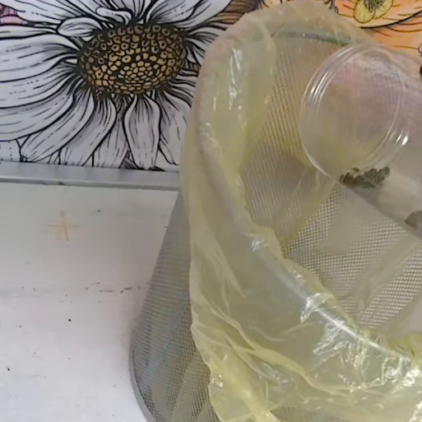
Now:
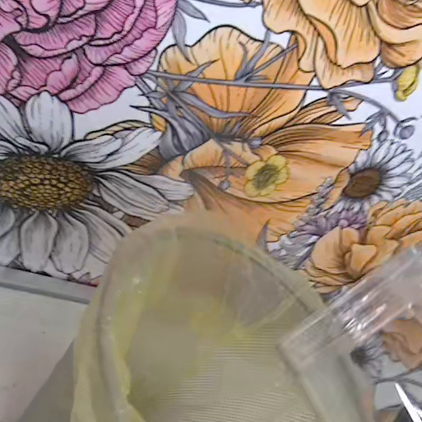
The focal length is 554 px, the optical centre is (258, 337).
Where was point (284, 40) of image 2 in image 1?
out of view
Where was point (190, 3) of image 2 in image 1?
out of view
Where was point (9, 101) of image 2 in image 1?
out of view
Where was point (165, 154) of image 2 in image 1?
out of view
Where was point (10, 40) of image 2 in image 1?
out of view
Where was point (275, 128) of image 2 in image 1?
out of view
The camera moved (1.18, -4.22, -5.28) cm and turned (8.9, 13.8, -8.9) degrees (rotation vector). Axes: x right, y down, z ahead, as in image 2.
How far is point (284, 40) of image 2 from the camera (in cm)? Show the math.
Same point in image 1: out of view, so can't triangulate
Depth: about 53.2 cm
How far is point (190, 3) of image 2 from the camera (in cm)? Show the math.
Same point in image 1: out of view, so can't triangulate
Depth: about 47.6 cm
